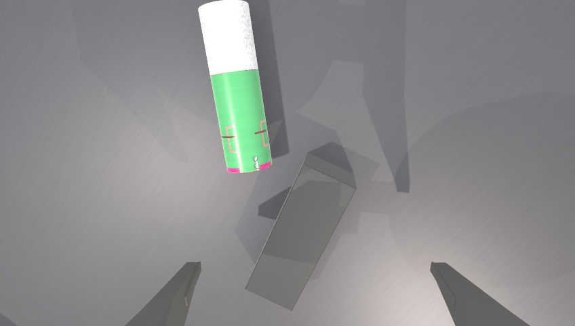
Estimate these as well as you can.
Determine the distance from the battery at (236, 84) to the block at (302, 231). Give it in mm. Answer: 69
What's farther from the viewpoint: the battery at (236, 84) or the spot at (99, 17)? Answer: spot at (99, 17)
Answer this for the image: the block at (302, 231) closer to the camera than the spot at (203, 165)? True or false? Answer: true
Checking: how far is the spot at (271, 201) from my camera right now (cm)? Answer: 17.1
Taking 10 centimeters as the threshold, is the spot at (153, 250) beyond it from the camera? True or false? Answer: true
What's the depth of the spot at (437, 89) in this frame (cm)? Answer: 14.8
